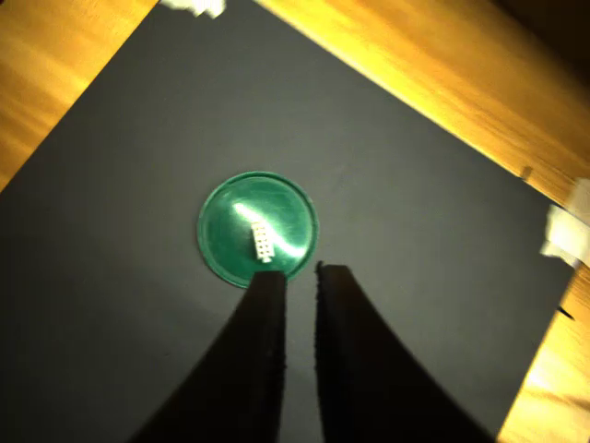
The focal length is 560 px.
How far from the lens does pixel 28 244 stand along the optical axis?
344 millimetres

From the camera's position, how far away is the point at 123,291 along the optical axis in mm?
350

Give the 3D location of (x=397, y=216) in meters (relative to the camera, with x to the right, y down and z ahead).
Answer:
(0.070, -0.003, 0.380)

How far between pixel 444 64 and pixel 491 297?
169mm

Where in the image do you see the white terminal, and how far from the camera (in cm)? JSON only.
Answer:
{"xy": [260, 242], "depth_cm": 36.3}

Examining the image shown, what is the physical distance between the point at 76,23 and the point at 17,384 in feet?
0.753

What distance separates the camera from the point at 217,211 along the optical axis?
363 mm

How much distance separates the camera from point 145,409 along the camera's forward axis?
1.159ft

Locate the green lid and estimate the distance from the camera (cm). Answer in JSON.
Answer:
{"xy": [282, 204], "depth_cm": 37.1}

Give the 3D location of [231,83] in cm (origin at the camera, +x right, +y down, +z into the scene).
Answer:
(-4.1, -8.8, 35.9)

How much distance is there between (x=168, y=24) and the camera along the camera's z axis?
0.359m

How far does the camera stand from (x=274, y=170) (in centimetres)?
36.8

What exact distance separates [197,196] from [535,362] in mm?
261

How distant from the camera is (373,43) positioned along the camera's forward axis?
398 mm

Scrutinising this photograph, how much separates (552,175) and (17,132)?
0.369m

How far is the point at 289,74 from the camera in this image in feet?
1.196
